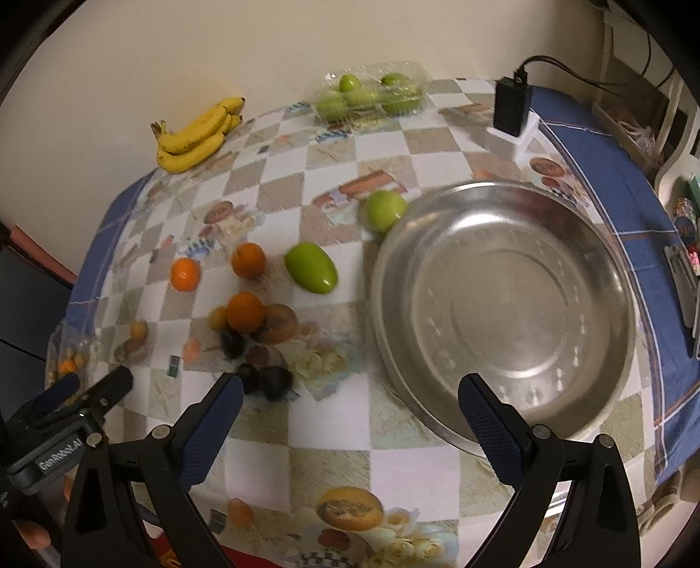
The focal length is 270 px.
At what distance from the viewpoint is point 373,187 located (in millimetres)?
274

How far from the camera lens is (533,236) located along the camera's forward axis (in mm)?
207

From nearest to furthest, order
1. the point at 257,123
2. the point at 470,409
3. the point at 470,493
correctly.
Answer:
the point at 470,409 → the point at 470,493 → the point at 257,123

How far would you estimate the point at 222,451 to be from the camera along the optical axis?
0.20m

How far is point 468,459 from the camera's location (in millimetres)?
156

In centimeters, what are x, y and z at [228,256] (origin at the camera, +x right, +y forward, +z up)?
(-14.0, 28.7, 5.2)

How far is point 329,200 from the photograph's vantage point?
0.920ft

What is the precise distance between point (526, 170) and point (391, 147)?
172mm

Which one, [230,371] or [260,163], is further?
[260,163]

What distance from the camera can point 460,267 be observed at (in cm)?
21.5

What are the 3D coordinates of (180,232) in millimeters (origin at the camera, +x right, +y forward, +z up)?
(-253, 336, 103)

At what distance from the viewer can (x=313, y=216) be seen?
27.7 centimetres

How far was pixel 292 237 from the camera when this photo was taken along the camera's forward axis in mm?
272

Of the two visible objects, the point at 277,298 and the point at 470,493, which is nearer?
the point at 470,493

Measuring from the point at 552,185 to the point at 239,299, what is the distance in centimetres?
35.8

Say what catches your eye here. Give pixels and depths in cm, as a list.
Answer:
- dark fruits (274,380): 19.5 cm
- empty steel bowl (503,315): 19.2 cm
- green fruit (312,268): 21.4 cm

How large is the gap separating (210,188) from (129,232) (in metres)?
0.24

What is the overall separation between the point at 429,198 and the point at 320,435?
21.5 cm
